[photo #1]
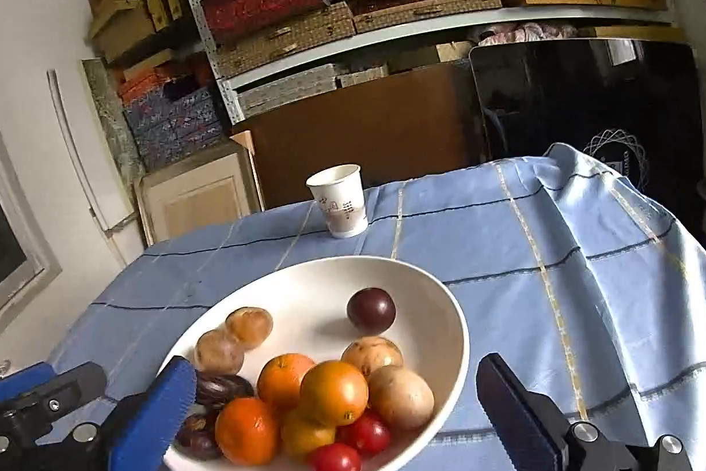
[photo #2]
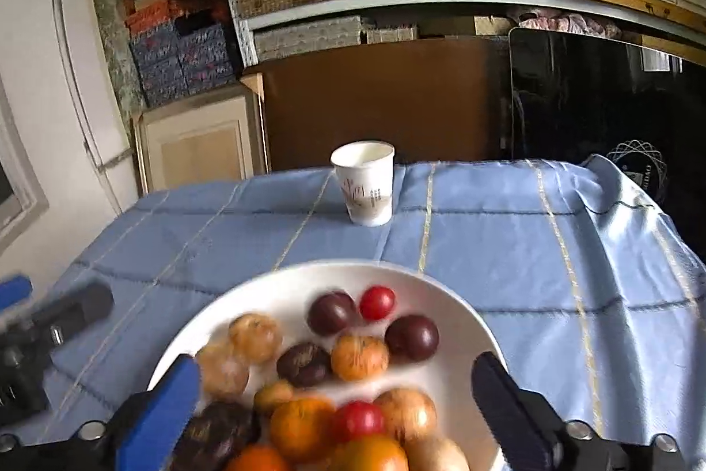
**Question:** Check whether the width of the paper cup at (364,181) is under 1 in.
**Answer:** no

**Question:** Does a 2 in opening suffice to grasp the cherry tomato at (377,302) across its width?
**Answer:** yes

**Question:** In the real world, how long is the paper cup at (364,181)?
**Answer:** It's about 4.1 in long.

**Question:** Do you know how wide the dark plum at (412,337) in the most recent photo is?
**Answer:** It's about 1.5 in across.

